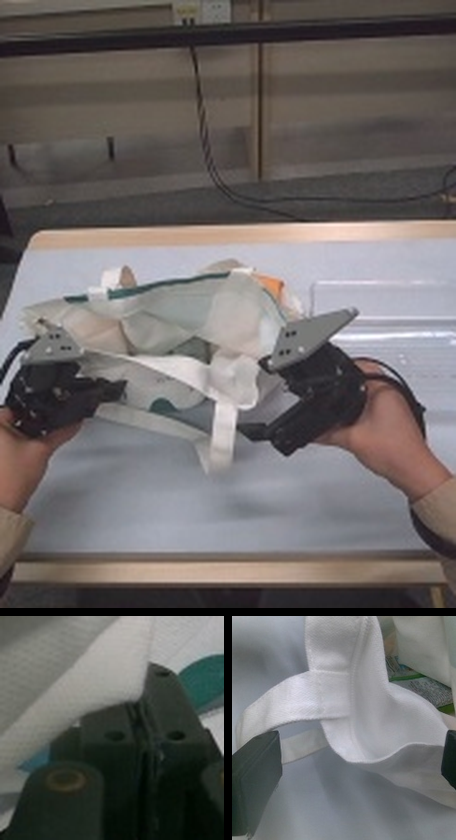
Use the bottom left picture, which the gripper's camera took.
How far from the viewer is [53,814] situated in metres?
0.07

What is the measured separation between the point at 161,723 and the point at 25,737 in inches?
1.11

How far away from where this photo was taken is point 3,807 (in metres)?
0.18

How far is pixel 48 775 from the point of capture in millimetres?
78

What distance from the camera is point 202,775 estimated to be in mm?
79

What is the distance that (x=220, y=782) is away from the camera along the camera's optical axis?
77 millimetres

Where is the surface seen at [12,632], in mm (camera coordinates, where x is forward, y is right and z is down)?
(97, -20, -19)

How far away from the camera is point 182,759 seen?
84mm

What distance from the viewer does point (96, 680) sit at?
9.7cm

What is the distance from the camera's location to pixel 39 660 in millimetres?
83

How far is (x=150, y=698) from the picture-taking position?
0.334 ft

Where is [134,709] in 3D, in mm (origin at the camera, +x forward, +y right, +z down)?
(107, 5, -4)

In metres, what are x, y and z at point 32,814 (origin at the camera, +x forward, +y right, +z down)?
(0.069, -0.011, 0.012)
